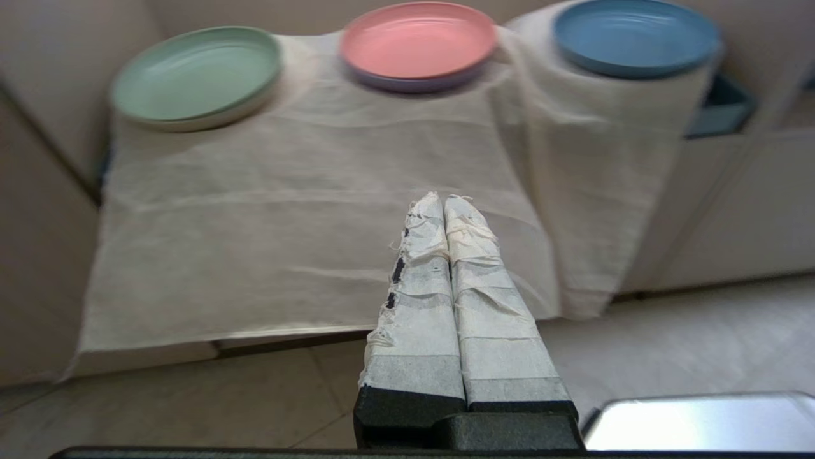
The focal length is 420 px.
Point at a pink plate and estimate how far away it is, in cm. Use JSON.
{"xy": [423, 39], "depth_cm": 54.9}
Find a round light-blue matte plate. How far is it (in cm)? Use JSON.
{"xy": [629, 39], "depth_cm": 55.2}
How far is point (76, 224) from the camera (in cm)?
49.3
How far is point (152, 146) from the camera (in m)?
0.452
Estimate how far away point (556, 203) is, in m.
0.549
